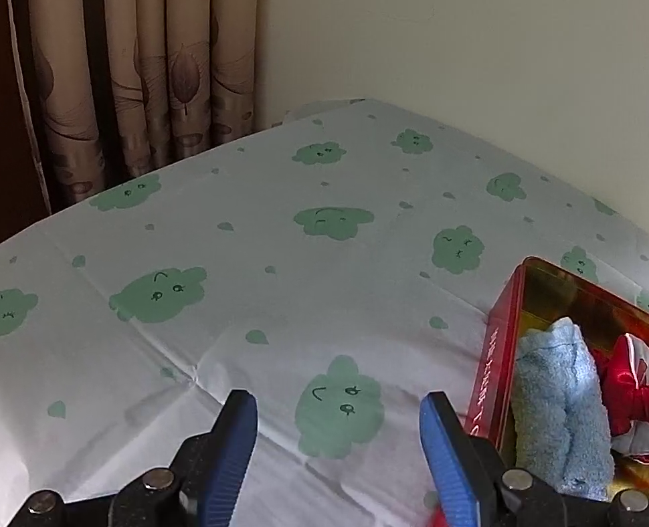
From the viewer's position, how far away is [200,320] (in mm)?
234

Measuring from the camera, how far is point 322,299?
265mm

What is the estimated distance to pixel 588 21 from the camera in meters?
0.341

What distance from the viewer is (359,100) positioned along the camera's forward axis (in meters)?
0.605

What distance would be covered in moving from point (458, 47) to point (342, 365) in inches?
17.81

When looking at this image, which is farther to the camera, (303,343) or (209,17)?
(209,17)

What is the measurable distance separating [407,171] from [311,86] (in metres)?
0.335

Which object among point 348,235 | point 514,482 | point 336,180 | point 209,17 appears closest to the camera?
point 514,482

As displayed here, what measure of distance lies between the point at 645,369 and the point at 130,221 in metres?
0.385

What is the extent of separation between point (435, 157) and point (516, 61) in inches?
6.81

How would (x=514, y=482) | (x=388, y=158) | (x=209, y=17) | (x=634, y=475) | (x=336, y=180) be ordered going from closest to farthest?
(x=514, y=482)
(x=634, y=475)
(x=336, y=180)
(x=388, y=158)
(x=209, y=17)

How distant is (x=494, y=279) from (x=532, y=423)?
0.150 m

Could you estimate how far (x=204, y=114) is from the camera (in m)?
0.683

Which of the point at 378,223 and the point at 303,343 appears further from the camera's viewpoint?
the point at 378,223

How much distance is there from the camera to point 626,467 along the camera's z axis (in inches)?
7.39

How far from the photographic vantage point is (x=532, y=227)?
0.376m

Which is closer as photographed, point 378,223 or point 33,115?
point 378,223

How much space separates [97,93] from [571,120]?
668 millimetres

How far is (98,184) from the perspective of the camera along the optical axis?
591 mm

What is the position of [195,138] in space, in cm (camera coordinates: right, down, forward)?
(-23.4, -22.9, 69.7)

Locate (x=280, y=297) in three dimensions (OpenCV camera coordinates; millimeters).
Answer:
(-28, 21, 261)

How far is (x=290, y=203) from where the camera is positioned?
13.58 inches

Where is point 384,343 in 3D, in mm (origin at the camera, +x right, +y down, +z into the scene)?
(36, 48, 244)
